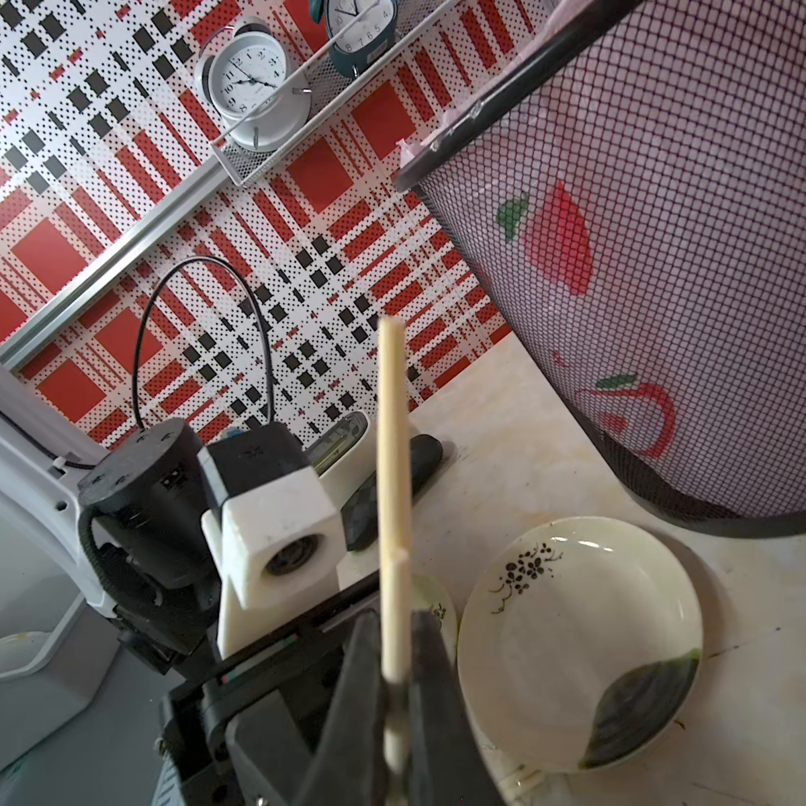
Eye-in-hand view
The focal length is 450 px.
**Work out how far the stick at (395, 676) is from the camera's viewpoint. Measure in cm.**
7.6 centimeters

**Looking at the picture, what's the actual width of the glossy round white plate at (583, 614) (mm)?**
147 millimeters

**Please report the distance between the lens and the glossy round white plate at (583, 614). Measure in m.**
0.292 meters

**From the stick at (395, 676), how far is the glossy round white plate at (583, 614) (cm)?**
26.4 centimeters

